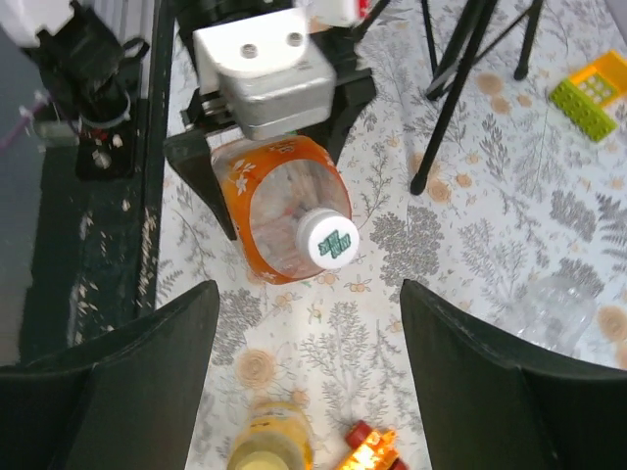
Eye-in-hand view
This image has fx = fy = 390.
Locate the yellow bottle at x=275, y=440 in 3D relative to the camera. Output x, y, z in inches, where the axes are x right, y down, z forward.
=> (-0.9, 4.6, 8.8)
